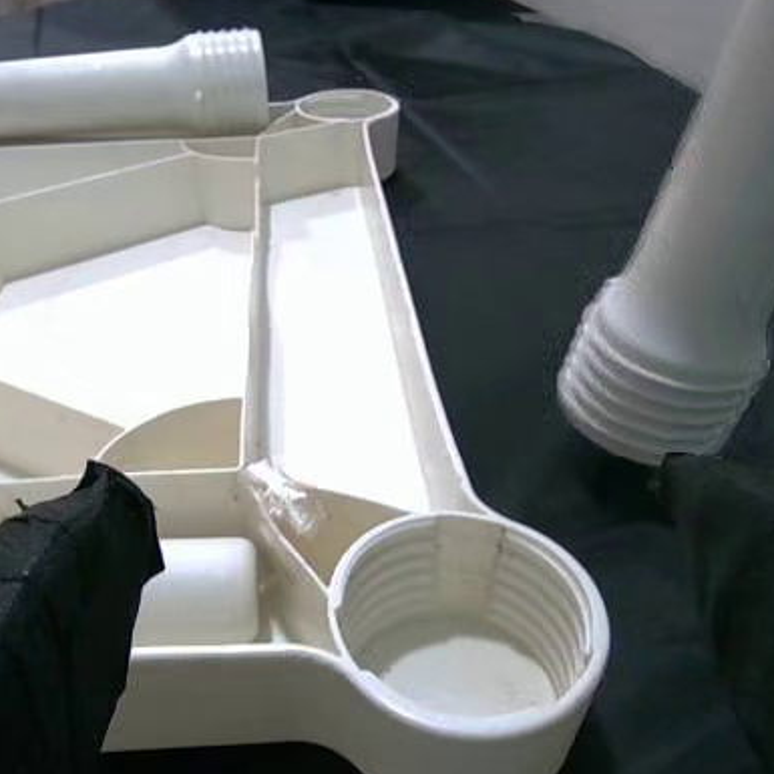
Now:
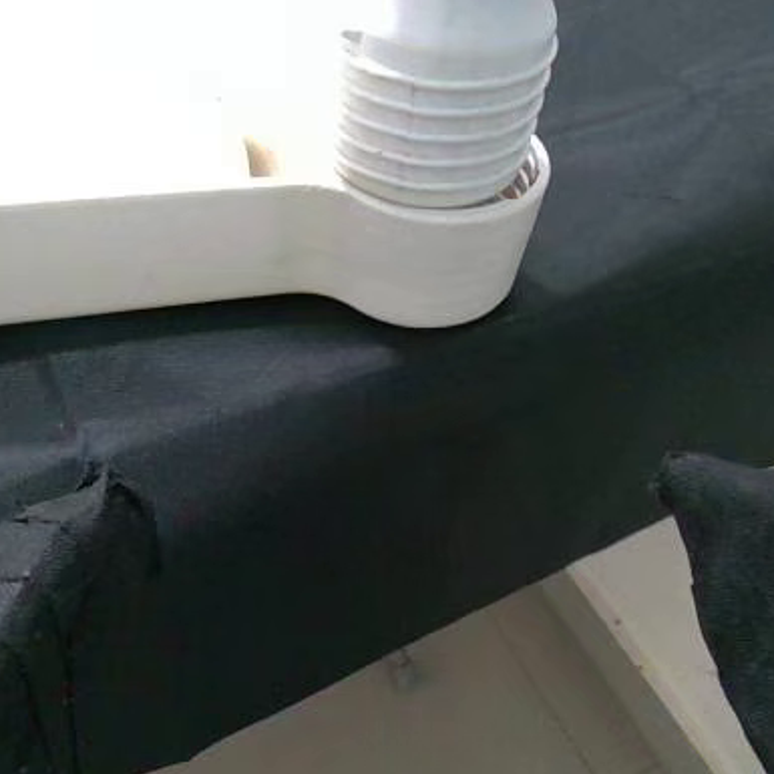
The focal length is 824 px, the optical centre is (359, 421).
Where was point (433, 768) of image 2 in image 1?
out of view
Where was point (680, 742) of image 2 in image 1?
out of view
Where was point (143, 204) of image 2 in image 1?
hidden
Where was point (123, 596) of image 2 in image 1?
on the gripper
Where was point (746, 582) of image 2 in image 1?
on the gripper
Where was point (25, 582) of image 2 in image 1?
on the gripper
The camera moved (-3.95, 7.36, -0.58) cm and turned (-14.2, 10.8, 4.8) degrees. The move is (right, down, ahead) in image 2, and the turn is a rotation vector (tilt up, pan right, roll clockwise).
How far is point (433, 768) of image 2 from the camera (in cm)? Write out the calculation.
In image 1: out of view, so can't triangulate
Depth ~ 80.8 cm
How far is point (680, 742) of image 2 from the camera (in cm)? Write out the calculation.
In image 1: out of view, so can't triangulate
Depth ~ 81.0 cm
